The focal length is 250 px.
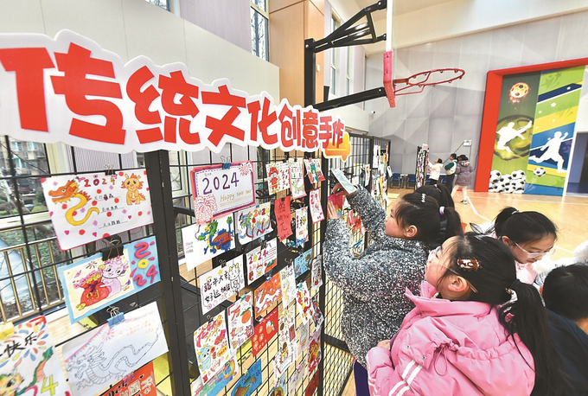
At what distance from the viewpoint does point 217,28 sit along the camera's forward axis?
12.9 ft

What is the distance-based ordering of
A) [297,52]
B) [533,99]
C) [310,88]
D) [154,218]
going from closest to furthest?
[154,218], [310,88], [297,52], [533,99]

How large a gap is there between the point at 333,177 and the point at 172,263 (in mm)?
991

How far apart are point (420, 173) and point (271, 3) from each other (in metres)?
4.64

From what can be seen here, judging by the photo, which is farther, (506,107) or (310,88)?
(506,107)

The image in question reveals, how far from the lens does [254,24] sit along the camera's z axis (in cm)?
497

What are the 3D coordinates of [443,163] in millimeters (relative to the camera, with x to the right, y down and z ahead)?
(5480, -1255, 9344)

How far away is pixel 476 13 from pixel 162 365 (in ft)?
38.6

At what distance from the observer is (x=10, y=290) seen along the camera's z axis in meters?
2.27

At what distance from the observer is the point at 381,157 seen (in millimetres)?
2672

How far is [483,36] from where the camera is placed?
8266 mm

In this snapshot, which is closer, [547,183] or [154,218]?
[154,218]

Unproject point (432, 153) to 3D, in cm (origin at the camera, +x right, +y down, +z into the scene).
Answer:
(523, -168, 958)

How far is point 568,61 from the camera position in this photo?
7.32m

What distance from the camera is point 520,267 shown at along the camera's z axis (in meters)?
1.43

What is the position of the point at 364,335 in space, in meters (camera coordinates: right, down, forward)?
(0.31, 0.61, 1.13)

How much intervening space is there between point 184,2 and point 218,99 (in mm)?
3822

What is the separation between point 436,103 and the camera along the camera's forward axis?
9.27 m

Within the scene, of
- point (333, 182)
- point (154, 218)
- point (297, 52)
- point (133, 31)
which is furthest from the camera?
point (297, 52)

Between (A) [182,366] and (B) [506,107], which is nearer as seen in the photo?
(A) [182,366]

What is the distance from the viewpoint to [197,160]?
3.14 meters

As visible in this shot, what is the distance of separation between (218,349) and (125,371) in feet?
1.06

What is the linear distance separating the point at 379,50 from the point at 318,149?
1083cm
